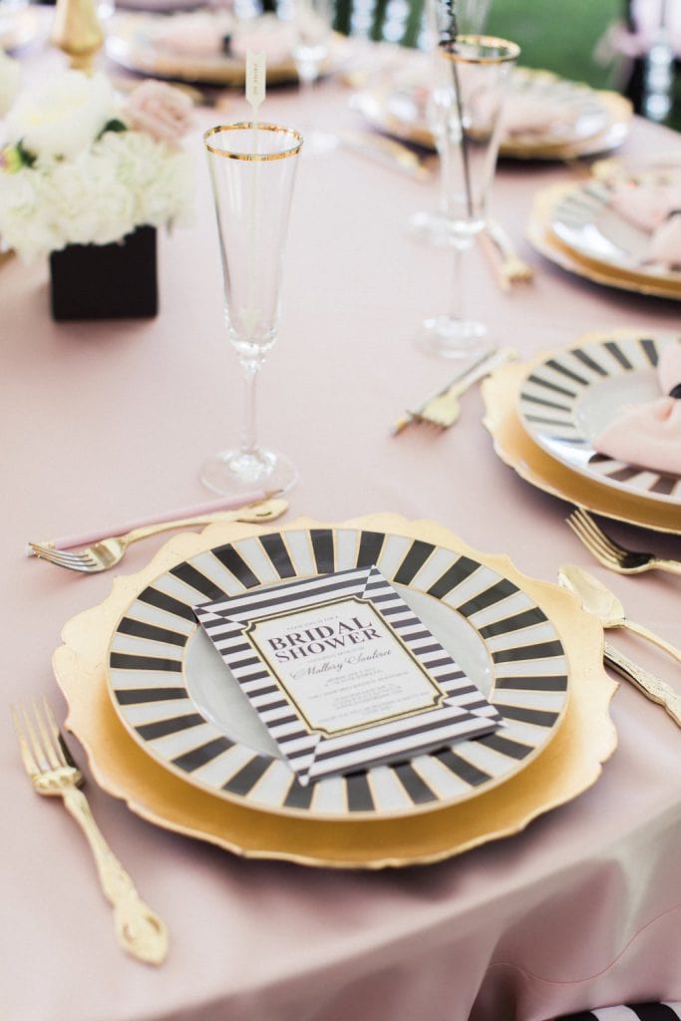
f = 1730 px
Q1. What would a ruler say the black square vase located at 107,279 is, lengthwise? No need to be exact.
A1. 9 cm.

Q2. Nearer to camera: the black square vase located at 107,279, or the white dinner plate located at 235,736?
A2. The white dinner plate.

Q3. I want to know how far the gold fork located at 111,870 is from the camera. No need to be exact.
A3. 92 cm.

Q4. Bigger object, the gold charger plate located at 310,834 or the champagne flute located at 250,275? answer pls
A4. The gold charger plate.

